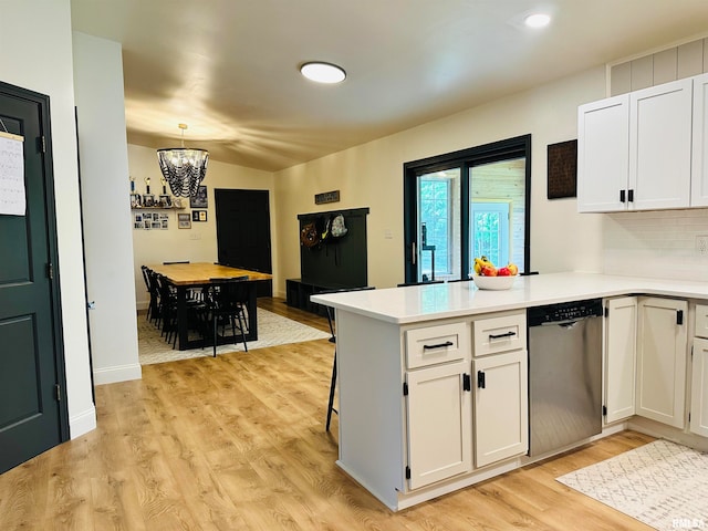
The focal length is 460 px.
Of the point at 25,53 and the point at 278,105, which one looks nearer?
the point at 25,53

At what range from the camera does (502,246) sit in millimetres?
4590

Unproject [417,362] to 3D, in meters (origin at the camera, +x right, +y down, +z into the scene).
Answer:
(0.28, 0.43, 2.00)

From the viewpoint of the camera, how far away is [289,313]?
736 centimetres

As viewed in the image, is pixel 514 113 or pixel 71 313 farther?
pixel 514 113

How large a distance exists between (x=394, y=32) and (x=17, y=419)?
338 cm

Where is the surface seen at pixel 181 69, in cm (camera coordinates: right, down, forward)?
(-160, -183, 423)

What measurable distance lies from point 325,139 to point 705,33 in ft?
14.2

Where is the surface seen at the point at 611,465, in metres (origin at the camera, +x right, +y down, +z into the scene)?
(1.37, 1.07, 2.43)

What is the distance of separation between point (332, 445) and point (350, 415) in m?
0.49

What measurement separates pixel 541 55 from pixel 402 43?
103 cm

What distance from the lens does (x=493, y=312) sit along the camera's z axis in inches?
87.0

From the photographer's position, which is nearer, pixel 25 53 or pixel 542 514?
pixel 542 514

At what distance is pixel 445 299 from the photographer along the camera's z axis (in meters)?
2.40

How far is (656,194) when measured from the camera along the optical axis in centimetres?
288

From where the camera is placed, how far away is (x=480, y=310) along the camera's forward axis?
2143 millimetres

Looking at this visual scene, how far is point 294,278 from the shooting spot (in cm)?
866

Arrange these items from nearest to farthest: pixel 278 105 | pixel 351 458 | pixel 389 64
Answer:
pixel 351 458, pixel 389 64, pixel 278 105

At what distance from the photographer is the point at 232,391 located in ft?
12.3

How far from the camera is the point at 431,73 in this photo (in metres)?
3.83

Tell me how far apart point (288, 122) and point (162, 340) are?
3123 mm

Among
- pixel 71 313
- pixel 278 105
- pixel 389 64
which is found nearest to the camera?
pixel 71 313

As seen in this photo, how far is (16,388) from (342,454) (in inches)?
74.1
